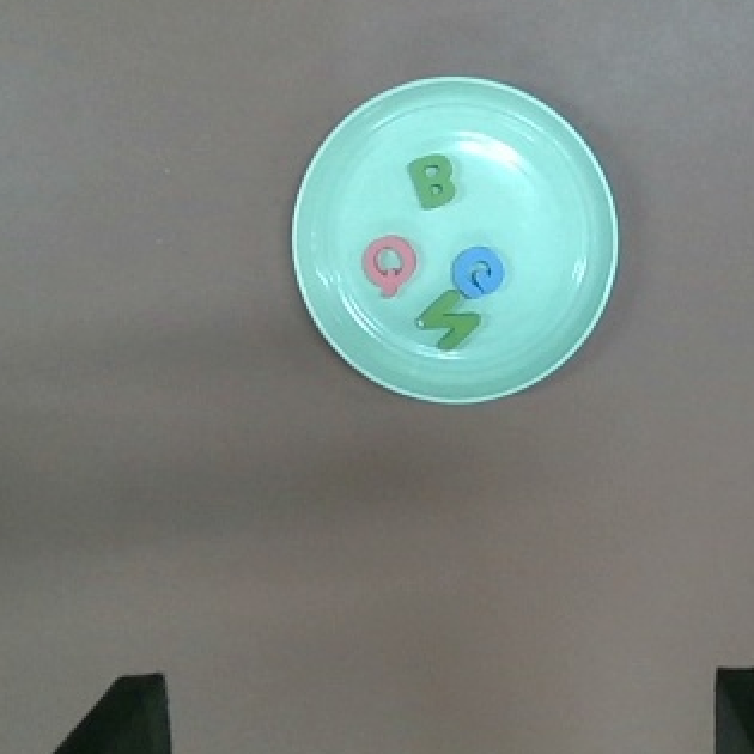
width of the mint green plate?
197 mm
Quick one: depth of the mint green plate?
585 mm
